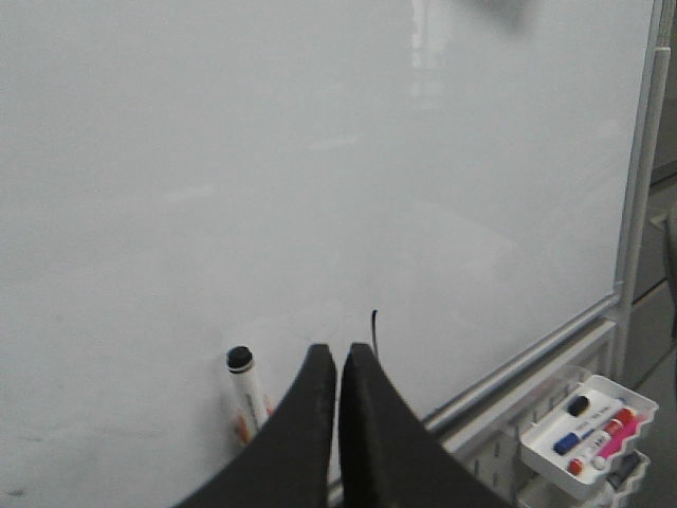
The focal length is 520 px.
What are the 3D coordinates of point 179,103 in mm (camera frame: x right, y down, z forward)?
(-79, -64, 258)

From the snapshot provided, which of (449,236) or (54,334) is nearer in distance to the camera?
(54,334)

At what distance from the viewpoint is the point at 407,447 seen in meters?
0.075

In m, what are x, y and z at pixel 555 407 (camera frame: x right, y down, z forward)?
(0.279, 0.225, 0.677)

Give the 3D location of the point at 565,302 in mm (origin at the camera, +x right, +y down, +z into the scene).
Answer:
(264, 80, 612)

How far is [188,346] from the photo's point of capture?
293mm

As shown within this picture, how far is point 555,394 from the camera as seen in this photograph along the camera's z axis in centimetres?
67.1

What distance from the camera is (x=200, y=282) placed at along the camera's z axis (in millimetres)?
289

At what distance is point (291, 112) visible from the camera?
0.989ft

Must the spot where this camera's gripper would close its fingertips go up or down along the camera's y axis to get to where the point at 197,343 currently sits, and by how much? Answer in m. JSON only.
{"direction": "down", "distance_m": 0.029}

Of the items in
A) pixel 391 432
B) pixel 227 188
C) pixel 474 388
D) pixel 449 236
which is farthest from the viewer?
pixel 474 388

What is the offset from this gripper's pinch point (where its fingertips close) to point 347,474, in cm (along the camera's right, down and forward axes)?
(0.2, 0.8, -2.7)

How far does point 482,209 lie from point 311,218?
188 millimetres

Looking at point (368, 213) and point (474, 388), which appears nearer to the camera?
point (368, 213)

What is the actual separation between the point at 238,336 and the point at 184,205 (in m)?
0.089

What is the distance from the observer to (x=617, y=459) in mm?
613

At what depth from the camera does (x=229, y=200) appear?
289mm

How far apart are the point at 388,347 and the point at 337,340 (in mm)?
58

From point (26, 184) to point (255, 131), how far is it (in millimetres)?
114

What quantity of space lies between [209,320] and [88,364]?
6.5 cm

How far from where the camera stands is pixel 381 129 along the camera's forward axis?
351 mm

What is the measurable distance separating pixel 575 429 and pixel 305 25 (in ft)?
1.945

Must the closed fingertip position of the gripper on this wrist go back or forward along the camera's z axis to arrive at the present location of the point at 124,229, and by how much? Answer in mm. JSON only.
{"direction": "forward", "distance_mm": 139}

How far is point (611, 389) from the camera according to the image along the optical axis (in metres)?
0.706

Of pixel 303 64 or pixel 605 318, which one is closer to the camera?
pixel 303 64

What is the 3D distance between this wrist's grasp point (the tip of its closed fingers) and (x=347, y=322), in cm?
26.0

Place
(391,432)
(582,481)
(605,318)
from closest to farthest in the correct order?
1. (391,432)
2. (582,481)
3. (605,318)
